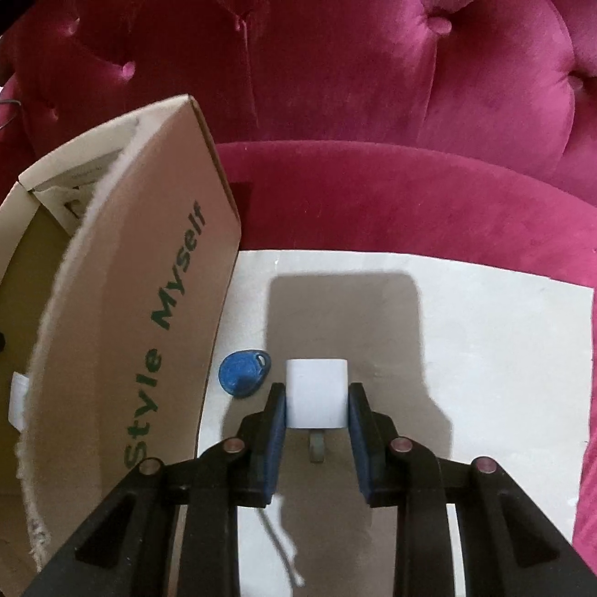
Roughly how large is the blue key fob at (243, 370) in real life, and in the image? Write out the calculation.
Real size ≈ 3.1 cm
Endpoints: (227, 393), (258, 350)
Apparent size = √((258 − 227)² + (393 − 350)²) = 53 px
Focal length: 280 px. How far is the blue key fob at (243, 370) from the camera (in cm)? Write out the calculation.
Depth = focal length × real size / apparent size = 280 × 3.1 / 53 = 16.4 cm
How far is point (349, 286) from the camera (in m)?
0.171
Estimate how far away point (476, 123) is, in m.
0.204
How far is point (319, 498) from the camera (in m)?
0.129
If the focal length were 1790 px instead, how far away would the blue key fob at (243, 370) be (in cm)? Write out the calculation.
Depth = focal length × real size / apparent size = 1790 × 3.1 / 53 = 104.7 cm
